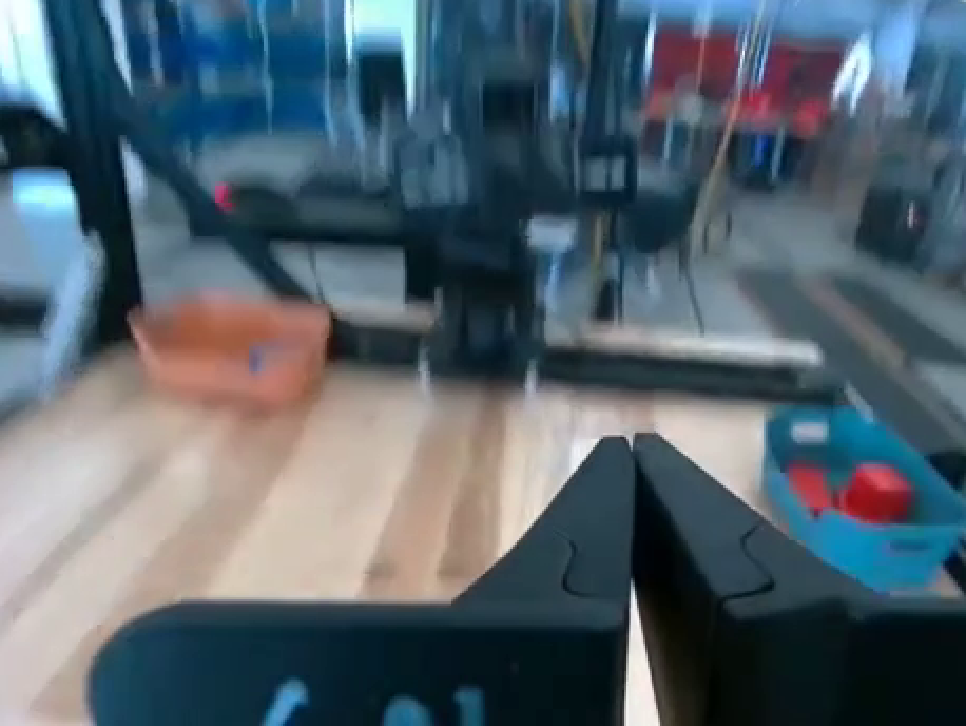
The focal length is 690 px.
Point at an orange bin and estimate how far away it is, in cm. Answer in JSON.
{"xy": [230, 349], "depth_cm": 62.7}
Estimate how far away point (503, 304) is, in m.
0.666
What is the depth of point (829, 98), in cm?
351.1
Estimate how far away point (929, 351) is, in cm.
328.9
